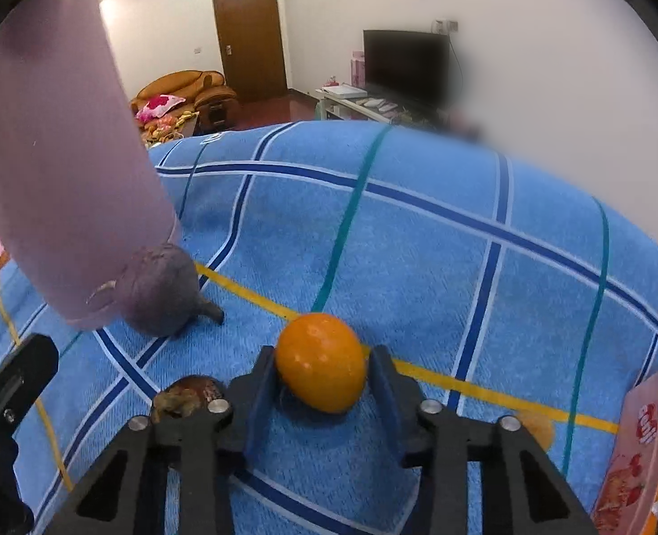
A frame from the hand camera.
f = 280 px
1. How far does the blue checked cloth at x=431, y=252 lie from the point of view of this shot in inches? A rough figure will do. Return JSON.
{"value_in": 5}
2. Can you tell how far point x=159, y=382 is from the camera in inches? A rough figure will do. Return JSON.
{"value_in": 5}
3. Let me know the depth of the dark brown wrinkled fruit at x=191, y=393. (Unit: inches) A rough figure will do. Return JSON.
{"value_in": 4}
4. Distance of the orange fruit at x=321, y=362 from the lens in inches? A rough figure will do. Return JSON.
{"value_in": 4}
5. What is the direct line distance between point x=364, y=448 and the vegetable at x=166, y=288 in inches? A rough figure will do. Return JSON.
{"value_in": 5}
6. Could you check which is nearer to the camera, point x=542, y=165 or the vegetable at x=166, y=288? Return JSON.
{"value": "vegetable at x=166, y=288"}
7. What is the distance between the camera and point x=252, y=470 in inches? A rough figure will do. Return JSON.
{"value_in": 3}
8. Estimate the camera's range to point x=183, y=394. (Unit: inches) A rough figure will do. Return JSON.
{"value_in": 4}
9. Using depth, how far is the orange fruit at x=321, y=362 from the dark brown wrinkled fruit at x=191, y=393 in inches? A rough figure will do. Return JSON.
{"value_in": 2}
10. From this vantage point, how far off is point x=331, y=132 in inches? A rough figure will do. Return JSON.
{"value_in": 7}
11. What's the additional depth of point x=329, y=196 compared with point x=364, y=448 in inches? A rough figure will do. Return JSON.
{"value_in": 2}
